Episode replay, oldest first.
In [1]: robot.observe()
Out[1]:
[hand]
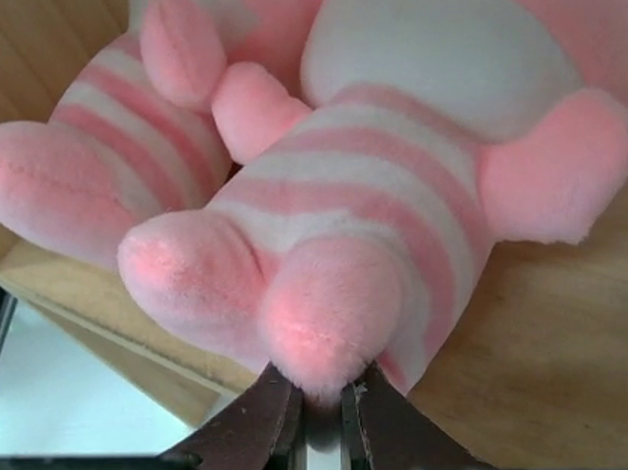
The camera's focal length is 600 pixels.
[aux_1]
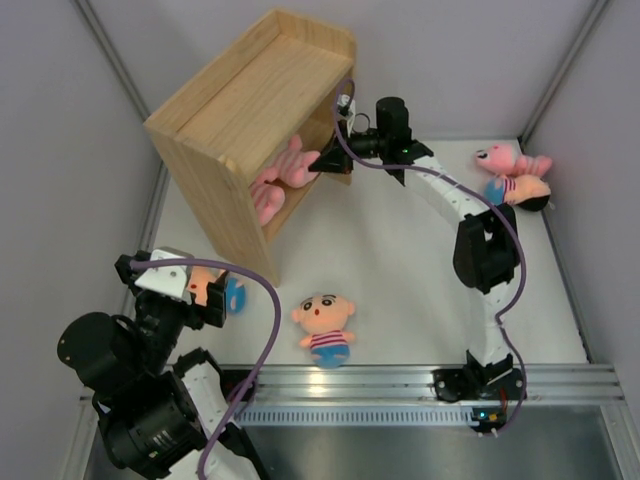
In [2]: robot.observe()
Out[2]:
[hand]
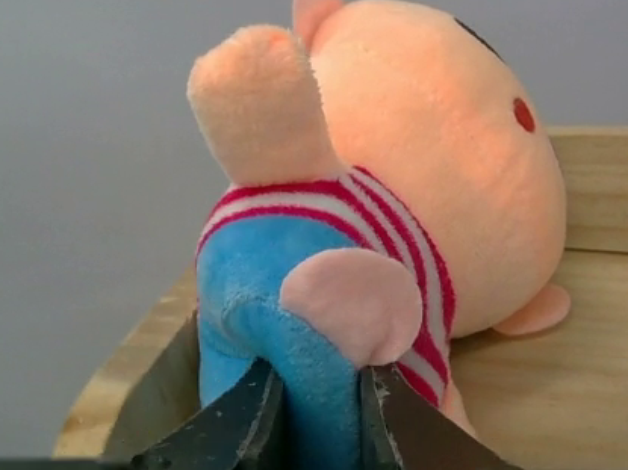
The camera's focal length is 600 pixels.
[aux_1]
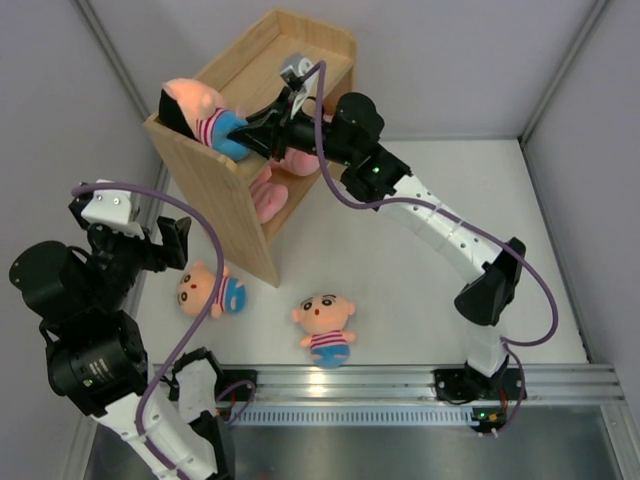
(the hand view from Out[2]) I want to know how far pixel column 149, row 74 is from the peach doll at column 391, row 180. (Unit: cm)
42.5 cm.

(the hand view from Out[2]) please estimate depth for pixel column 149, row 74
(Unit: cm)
53.1 cm.

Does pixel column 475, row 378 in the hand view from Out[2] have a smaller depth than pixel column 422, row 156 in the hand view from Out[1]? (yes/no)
No.

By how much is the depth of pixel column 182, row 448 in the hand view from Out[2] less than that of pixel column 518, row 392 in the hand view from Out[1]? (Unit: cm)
9.4 cm.

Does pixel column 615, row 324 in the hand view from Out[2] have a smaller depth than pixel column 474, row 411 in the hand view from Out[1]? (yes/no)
No.

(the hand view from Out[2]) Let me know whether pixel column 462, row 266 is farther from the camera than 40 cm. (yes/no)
No.

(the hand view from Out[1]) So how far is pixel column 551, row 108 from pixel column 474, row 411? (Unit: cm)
9.0 cm.

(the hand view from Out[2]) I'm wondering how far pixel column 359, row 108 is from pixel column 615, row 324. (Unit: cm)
12.9 cm.

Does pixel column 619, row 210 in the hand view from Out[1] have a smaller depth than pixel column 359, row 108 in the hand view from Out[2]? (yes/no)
No.

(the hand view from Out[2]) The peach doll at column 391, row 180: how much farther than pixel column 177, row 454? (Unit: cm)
8.3 cm.

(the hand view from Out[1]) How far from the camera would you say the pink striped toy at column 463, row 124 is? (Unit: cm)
16.1 cm.

